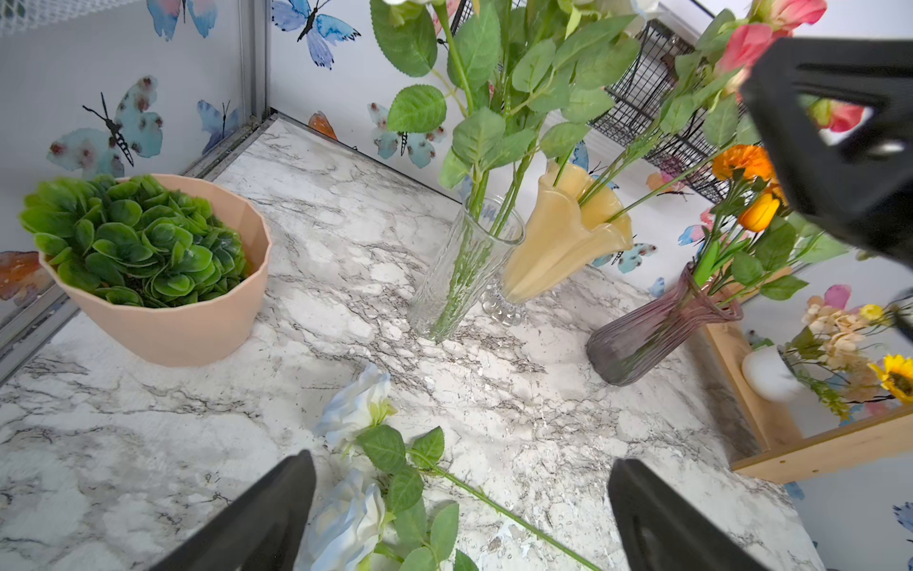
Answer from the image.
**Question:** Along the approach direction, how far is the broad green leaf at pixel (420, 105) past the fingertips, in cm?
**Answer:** Something like 22.9 cm.

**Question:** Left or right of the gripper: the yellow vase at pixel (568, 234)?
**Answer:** Right, I think.

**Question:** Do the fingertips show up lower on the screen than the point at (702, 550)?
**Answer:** Nope.

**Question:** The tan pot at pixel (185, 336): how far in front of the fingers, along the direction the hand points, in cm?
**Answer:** Approximately 15.4 cm.

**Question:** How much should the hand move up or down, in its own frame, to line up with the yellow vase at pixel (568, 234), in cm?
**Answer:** In the end effector's frame, the vertical correction needed to align with the yellow vase at pixel (568, 234) is 2.7 cm down.

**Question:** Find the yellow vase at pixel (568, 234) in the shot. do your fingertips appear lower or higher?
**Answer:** In the shot, the fingertips appear lower than the yellow vase at pixel (568, 234).

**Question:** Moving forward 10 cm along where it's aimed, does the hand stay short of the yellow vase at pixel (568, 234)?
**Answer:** Yep.

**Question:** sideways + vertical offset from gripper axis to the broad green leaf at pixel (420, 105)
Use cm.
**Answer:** You'd move 3.2 cm to the left and 9.6 cm up.

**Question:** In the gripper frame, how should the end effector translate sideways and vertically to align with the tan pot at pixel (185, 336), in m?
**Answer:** To line the gripper up with the tan pot at pixel (185, 336) in its own frame, it should move 0.223 m to the left and 0.059 m down.

